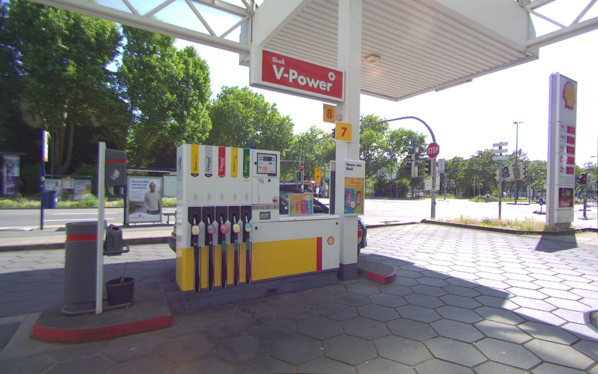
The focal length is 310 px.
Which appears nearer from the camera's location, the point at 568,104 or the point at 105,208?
the point at 568,104

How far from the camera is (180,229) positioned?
11.7 ft

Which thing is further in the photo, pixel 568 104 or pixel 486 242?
pixel 568 104

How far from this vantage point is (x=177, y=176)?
3532 mm

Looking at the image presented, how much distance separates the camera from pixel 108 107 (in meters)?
32.6

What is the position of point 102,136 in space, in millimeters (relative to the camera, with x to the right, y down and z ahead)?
(-21942, -5659, 33920)

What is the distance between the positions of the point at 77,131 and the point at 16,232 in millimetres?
36775

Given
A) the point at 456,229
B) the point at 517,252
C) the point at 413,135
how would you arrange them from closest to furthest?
1. the point at 517,252
2. the point at 456,229
3. the point at 413,135

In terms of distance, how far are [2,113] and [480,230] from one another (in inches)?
1588

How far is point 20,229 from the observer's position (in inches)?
411

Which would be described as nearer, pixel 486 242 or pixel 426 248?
pixel 426 248

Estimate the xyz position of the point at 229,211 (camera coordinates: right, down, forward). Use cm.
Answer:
(-90, 27, 386)

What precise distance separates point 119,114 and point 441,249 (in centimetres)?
3404

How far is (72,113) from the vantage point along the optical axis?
33632mm

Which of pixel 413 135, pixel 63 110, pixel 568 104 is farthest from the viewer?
pixel 413 135

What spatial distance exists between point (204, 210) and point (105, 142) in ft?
149

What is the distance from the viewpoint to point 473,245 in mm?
8193

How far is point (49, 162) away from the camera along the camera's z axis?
38.1 meters

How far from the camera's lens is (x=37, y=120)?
37517 mm

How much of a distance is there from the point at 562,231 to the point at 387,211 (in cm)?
1299

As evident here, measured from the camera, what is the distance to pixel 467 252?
7.23 m

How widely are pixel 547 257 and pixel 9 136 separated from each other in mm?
49708

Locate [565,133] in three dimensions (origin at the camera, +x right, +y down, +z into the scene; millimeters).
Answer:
(11034, -2238, 12797)
